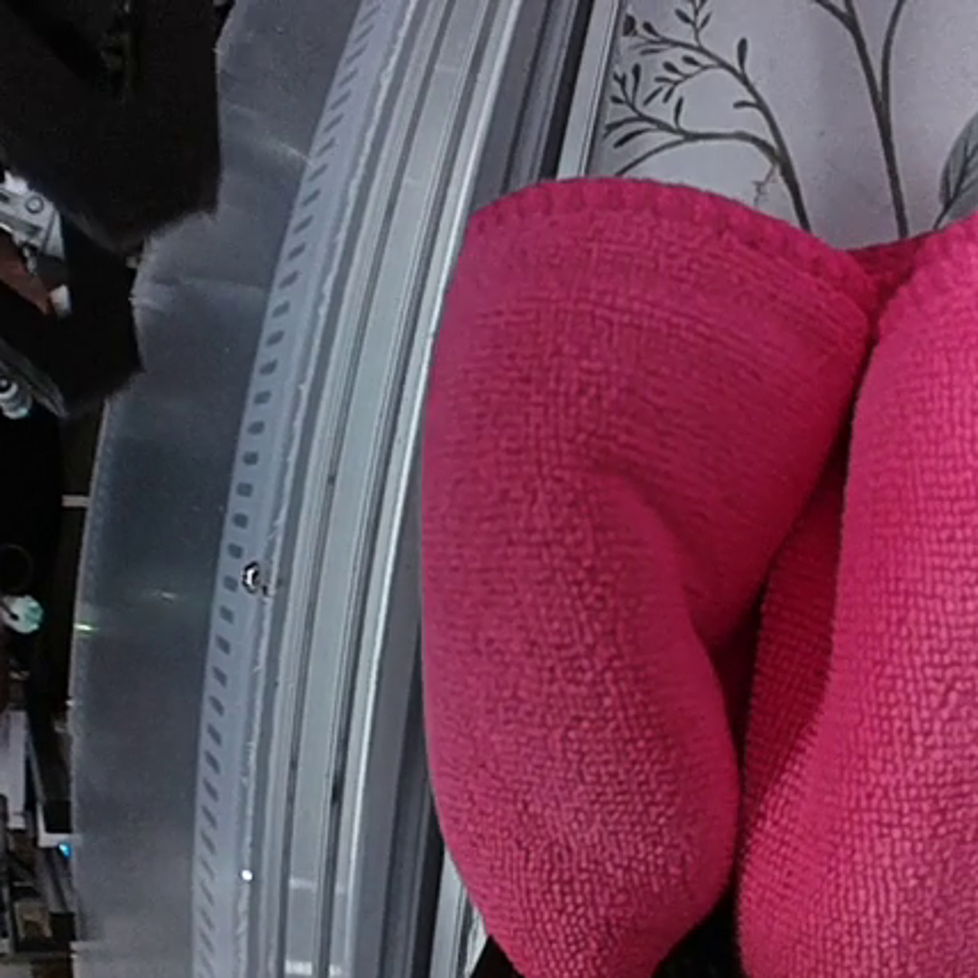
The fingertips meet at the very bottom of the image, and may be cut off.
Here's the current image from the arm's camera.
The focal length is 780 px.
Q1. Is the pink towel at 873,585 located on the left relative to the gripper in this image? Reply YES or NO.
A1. NO

